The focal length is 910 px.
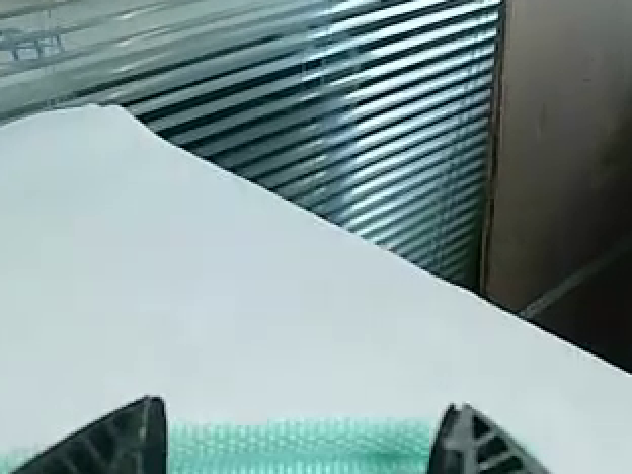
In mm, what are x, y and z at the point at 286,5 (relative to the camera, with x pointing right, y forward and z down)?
(-29, 879, -220)

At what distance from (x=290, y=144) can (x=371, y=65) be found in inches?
5.20

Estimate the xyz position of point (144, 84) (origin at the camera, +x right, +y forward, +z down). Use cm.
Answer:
(-15.1, 80.2, -13.5)

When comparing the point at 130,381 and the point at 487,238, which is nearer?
the point at 130,381

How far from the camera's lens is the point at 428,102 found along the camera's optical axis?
104.2 cm

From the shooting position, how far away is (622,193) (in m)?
1.062

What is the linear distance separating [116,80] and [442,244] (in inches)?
19.04

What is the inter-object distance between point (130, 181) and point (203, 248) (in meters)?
0.101

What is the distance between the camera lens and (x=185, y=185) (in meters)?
0.629

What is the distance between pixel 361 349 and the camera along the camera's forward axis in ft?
1.602

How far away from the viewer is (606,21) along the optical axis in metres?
0.912

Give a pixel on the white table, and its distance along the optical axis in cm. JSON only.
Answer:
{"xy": [163, 238], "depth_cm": 56.9}

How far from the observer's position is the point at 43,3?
2.355 feet

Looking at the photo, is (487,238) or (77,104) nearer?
(77,104)

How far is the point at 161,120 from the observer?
0.828 metres

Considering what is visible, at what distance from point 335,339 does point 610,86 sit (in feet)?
1.900

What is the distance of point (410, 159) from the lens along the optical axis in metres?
1.078

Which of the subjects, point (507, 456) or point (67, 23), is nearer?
point (507, 456)
